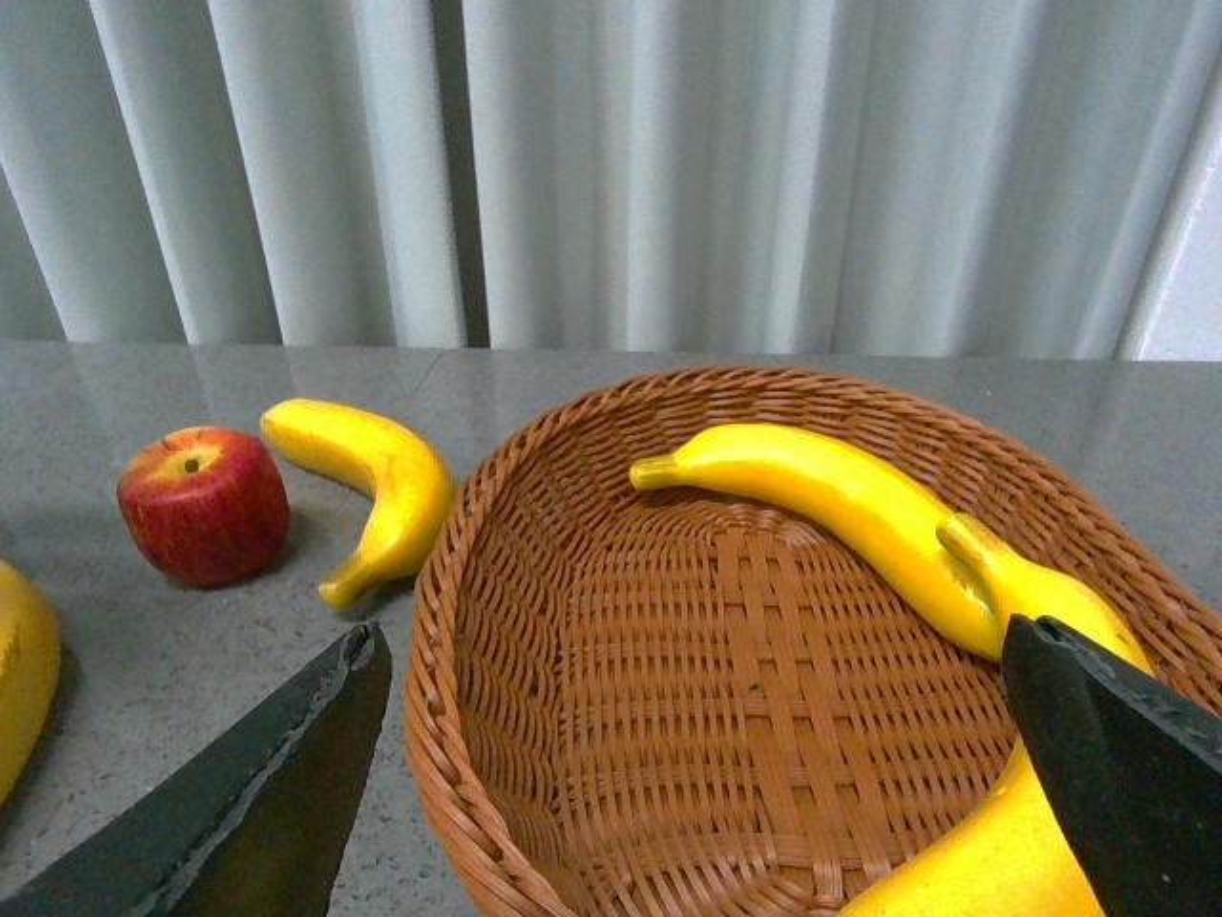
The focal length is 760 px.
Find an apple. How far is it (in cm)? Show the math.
Position in the image: (201, 491)
Endpoints: (173, 435), (241, 580)
Size in the image = sqrt((241 - 173)^2 + (580 - 435)^2) = 160 px
Real size: about 7.5 cm
Distance = focal length * real size / size in the image = 760 * 7.5 / 160 = 35.6 cm
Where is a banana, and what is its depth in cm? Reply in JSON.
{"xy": [346, 444], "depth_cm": 40.8}
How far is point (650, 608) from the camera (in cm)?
32.8
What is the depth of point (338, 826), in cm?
8.6
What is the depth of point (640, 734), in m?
0.27
